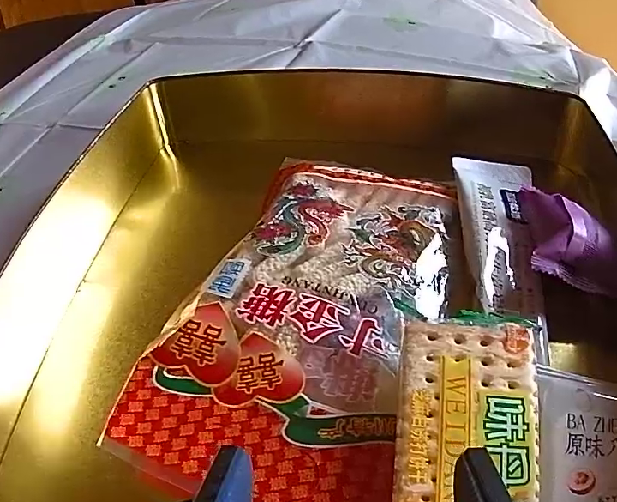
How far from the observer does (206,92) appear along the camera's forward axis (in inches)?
12.73

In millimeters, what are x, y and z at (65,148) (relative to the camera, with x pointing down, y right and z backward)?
(-84, -190, -377)

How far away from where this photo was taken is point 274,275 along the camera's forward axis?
0.22 meters

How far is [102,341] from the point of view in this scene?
0.775 feet

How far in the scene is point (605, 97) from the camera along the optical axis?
37.2 centimetres

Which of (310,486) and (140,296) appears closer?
(310,486)

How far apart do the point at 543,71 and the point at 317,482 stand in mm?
393

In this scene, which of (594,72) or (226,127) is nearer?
(226,127)

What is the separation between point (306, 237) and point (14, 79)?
0.48m

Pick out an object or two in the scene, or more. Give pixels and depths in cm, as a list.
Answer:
- red candy bag [287,339]: 20.1 cm
- cracker pack [463,433]: 15.6 cm
- purple packet [578,240]: 19.9 cm
- gold tin [38,279]: 22.8 cm
- white sachet [493,227]: 23.5 cm
- white pouch [600,450]: 15.6 cm

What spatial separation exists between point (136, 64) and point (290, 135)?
23.3 cm

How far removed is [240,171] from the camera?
32.2cm

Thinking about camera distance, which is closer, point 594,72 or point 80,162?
point 80,162

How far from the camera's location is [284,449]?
173 mm

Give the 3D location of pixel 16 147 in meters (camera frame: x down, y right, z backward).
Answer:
(-0.094, -0.246, -0.391)

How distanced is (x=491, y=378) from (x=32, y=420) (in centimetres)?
19.4

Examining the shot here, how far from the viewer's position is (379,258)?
9.08 inches

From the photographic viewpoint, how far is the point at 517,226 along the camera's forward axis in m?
0.24
